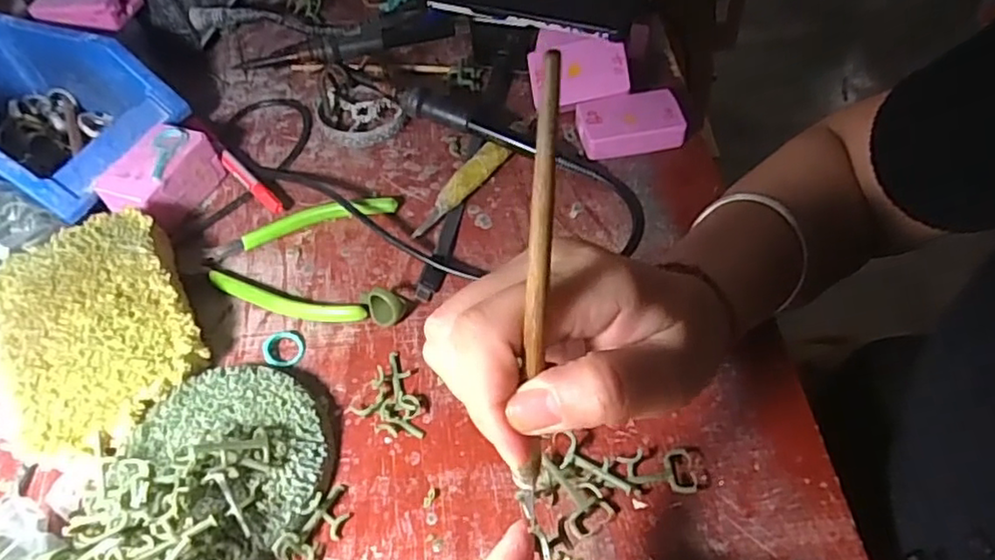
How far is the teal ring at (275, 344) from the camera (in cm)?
37.1
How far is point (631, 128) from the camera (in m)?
0.442
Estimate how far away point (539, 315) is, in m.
0.186
